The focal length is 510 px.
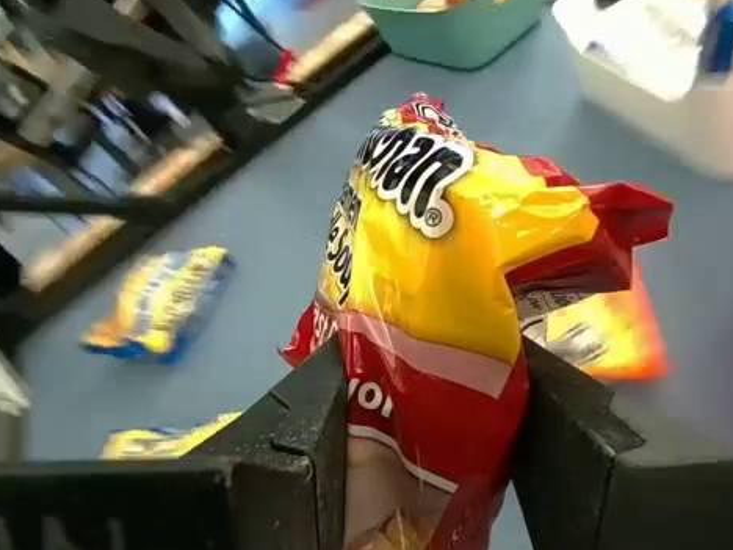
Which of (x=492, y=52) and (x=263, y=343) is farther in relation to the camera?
(x=492, y=52)

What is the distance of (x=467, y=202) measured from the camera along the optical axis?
0.077m

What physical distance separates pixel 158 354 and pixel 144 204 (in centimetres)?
24.7

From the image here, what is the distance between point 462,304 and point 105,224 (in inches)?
28.71

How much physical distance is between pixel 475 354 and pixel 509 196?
0.025 meters

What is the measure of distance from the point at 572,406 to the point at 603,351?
0.213 m

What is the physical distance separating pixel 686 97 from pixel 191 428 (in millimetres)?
402

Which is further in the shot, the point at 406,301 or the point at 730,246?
the point at 730,246

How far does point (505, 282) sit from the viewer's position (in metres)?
0.077

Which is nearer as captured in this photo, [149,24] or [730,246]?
[149,24]

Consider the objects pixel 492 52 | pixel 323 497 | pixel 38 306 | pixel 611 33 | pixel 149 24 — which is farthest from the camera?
pixel 38 306

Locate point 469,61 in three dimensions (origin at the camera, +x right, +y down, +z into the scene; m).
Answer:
(0.109, -0.225, 0.532)

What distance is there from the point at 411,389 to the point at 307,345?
5.3cm

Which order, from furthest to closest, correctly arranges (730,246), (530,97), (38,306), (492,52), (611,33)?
1. (38,306)
2. (492,52)
3. (530,97)
4. (611,33)
5. (730,246)

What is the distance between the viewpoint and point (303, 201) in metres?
0.531

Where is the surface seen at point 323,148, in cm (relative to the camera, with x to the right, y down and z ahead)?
(-4.9, -14.5, 58.6)

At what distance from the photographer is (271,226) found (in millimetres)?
530

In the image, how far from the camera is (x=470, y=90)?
20.62 inches

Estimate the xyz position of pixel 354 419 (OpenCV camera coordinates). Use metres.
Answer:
(-0.002, 0.024, 0.084)

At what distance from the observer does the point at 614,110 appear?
389 mm

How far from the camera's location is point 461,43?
1.683 ft

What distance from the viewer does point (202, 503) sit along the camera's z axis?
0.114ft

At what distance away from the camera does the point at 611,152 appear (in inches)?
14.89
